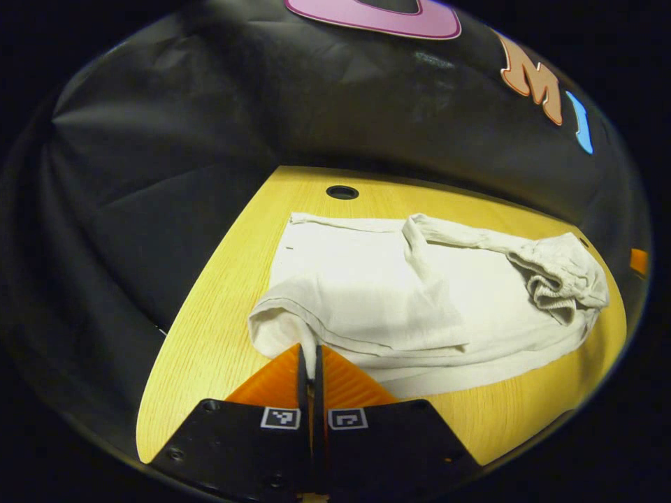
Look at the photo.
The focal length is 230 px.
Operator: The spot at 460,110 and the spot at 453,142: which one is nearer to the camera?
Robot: The spot at 460,110.
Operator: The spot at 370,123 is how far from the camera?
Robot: 32.8 centimeters.
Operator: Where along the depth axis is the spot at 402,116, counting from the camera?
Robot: 31.0 centimeters.
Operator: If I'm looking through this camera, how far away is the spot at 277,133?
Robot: 33.6 centimeters.
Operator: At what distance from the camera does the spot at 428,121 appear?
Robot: 31.1 centimeters.
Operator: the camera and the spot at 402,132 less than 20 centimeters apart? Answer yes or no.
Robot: No.
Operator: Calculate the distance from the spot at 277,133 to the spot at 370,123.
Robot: 16.5 centimeters.
